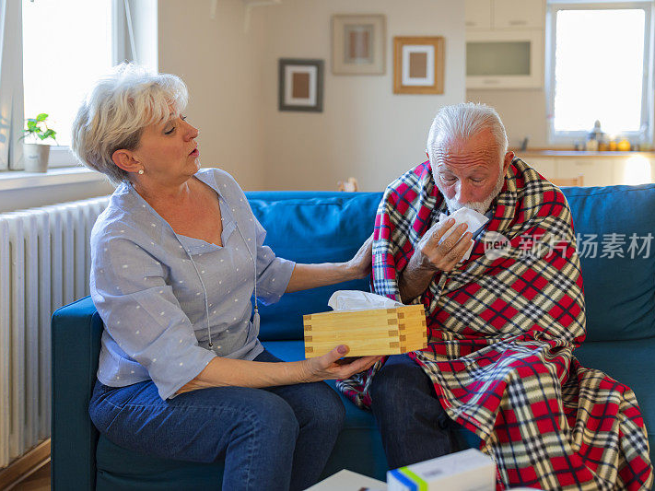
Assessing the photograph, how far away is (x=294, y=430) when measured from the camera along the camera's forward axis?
1479mm

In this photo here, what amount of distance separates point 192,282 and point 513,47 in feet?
18.4

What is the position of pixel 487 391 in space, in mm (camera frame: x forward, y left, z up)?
(1552, -348, -316)

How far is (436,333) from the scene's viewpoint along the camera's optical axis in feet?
5.95

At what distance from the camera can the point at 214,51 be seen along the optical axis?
3.99 meters

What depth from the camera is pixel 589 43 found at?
6.82m

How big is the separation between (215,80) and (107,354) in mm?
2651

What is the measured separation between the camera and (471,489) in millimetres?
1036

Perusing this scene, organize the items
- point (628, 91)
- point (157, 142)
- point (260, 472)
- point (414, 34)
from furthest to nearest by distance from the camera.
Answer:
1. point (628, 91)
2. point (414, 34)
3. point (157, 142)
4. point (260, 472)

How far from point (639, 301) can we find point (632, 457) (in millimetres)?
772

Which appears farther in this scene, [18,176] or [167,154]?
[18,176]

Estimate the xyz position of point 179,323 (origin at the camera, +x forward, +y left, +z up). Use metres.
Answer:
(1.54, 0.32, -0.17)

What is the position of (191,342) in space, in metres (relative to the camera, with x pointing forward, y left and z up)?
(1.54, 0.29, -0.21)

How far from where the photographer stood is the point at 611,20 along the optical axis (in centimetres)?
677

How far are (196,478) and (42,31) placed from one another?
182 cm

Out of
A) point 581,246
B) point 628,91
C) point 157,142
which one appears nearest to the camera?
point 157,142

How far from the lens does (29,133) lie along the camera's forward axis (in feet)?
8.08

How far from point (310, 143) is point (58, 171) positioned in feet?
10.1

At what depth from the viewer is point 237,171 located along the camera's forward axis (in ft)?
15.0

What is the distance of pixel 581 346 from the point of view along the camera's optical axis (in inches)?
83.9

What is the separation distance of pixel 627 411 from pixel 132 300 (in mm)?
1121

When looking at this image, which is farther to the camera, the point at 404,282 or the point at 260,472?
the point at 404,282

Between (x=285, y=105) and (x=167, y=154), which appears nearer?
(x=167, y=154)
